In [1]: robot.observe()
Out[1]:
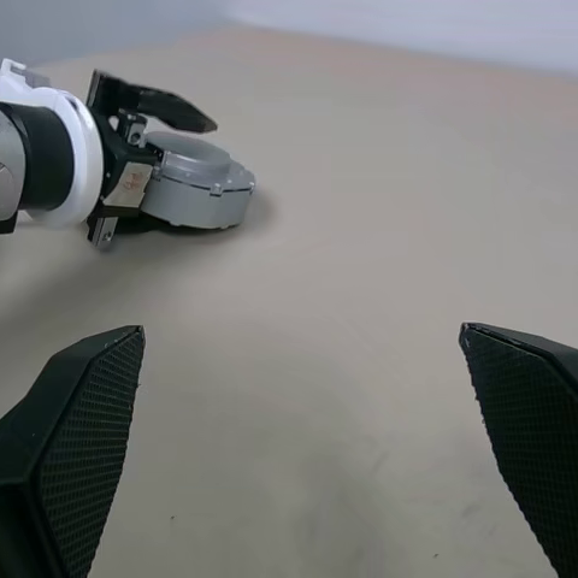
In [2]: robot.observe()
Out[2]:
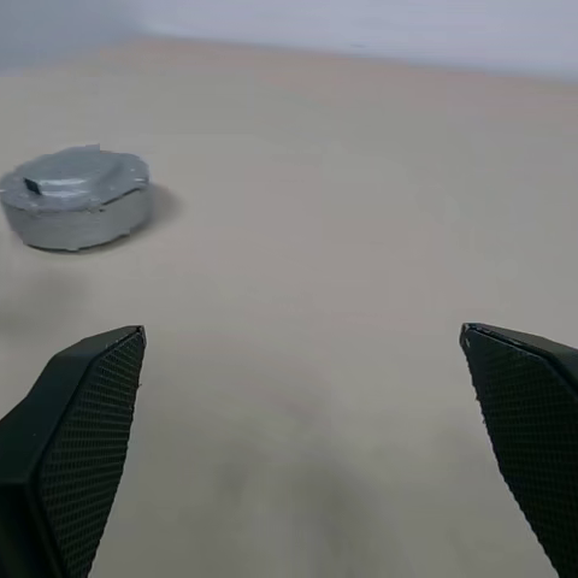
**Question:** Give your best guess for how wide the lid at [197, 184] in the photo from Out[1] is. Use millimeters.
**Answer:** 60

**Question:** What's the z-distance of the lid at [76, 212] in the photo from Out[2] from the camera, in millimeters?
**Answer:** 255

